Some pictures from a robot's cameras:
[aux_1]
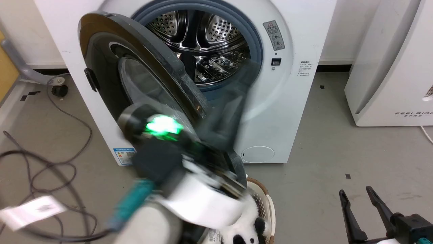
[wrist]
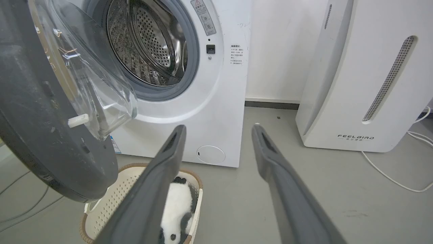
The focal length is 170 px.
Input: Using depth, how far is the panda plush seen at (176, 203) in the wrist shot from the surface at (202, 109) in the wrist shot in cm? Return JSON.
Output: {"estimate_cm": 28.2}
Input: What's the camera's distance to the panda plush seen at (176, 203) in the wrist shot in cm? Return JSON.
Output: {"estimate_cm": 46.4}
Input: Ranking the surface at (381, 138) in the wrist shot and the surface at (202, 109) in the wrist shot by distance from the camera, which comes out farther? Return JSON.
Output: {"estimate": "surface at (381, 138) in the wrist shot"}
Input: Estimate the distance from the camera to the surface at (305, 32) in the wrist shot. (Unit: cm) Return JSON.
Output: {"estimate_cm": 78.2}
